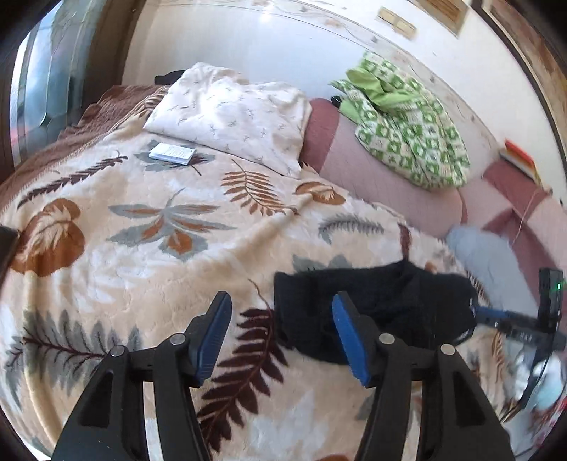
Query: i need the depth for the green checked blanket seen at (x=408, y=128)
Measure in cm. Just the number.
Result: 50.9
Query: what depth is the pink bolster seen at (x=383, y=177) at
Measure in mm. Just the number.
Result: 608
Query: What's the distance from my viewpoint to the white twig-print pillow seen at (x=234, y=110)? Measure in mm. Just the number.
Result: 426
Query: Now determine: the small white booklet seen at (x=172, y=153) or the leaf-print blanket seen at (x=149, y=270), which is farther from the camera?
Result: small white booklet
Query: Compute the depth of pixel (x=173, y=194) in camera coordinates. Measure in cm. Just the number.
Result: 29.9
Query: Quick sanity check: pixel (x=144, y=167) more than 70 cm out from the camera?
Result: No.
